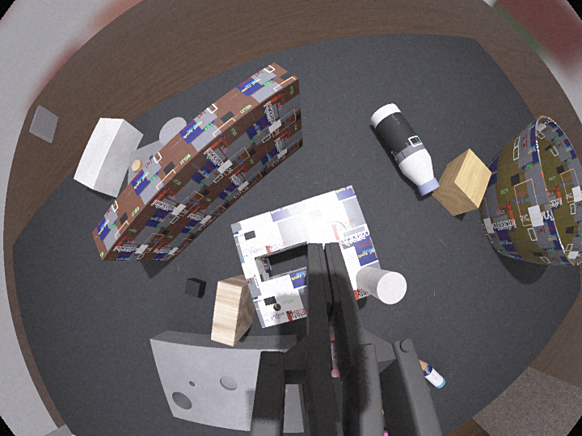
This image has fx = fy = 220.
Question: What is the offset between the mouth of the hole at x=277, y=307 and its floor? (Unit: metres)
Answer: 0.011

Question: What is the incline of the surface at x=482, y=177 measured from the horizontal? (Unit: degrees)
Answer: 0

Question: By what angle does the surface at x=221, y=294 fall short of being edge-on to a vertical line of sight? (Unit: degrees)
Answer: 90

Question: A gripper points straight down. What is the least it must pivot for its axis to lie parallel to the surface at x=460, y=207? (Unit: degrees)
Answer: 0

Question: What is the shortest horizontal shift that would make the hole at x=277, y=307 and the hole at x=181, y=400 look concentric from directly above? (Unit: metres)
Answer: 0.229

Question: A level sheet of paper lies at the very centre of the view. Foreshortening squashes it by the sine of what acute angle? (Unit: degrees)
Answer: 80

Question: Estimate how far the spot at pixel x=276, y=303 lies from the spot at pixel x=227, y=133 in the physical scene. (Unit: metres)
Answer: 0.169

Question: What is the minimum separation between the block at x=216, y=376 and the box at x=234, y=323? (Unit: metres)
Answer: 0.019

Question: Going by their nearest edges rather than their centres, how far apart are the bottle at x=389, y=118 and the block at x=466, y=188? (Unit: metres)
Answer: 0.004

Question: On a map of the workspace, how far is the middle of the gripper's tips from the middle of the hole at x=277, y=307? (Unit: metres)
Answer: 0.063

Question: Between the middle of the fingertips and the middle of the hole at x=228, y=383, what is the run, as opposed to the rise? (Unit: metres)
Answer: 0.199

